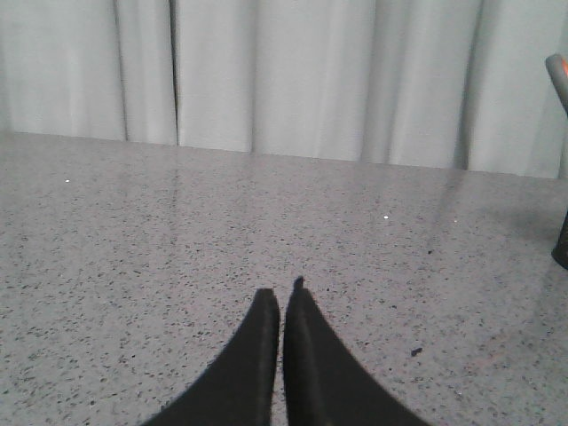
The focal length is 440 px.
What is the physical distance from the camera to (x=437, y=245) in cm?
39.1

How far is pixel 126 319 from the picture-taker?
26.3 centimetres

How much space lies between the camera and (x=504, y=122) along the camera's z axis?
1.995 feet

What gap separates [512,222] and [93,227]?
1.334 ft

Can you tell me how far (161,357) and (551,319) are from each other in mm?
253

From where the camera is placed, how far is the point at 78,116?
0.61m

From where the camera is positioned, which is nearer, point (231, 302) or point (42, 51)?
point (231, 302)

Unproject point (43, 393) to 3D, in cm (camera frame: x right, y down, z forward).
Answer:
(-11.4, 9.4, 20.9)

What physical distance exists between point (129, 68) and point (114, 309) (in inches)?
16.27

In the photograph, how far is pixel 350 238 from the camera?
0.39m

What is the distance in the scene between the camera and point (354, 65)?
0.57 meters

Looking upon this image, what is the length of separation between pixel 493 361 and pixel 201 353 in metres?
0.17

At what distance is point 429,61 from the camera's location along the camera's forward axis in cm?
57.4

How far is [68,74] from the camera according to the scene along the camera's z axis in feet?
1.93

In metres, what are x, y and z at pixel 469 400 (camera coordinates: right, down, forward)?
(0.093, 0.104, 0.224)

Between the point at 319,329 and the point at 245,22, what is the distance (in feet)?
1.80

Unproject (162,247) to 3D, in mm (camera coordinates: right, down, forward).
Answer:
(-97, 41, 349)

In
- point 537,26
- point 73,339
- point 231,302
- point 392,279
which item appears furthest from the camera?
point 537,26

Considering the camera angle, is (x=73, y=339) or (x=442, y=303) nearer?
(x=73, y=339)

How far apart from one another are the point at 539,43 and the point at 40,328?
0.62 m

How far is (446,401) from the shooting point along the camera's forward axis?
8.73 inches

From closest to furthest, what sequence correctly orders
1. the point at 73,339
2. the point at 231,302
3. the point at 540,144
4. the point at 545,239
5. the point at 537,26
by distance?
the point at 73,339, the point at 231,302, the point at 545,239, the point at 537,26, the point at 540,144

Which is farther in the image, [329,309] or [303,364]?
[329,309]
